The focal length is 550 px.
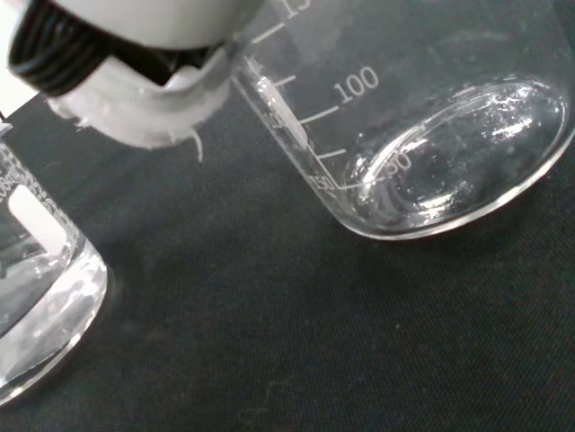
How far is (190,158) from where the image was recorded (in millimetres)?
218

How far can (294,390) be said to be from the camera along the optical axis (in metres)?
0.111

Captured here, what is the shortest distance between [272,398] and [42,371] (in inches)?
2.87

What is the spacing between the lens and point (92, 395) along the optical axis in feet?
0.443

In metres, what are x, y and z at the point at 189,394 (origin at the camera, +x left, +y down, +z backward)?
(0.022, 0.039, -0.122)

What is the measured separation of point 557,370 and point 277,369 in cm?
5.4

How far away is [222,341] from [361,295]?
0.035 meters

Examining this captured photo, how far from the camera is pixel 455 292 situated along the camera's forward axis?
113mm

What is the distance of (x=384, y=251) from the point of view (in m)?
0.131

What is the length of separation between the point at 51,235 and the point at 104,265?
0.88 inches

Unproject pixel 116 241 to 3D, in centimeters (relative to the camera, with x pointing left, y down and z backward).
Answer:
(6.0, 0.9, -19.0)

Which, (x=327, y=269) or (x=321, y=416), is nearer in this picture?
(x=321, y=416)

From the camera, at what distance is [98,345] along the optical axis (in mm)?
150

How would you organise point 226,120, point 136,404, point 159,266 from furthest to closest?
1. point 226,120
2. point 159,266
3. point 136,404

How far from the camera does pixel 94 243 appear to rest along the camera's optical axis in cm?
19.7

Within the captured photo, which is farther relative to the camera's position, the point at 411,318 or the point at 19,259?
the point at 19,259

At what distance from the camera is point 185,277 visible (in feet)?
0.515
